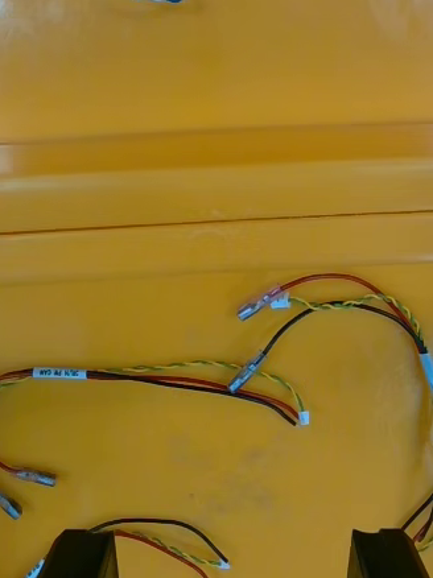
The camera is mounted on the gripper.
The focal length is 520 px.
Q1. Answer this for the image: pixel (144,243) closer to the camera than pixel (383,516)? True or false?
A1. True

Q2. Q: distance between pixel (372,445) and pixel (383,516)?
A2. About 4.6cm, straight-line.

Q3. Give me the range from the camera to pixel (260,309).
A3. Close to 22.3cm.

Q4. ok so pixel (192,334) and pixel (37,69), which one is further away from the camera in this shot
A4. That would be pixel (192,334).

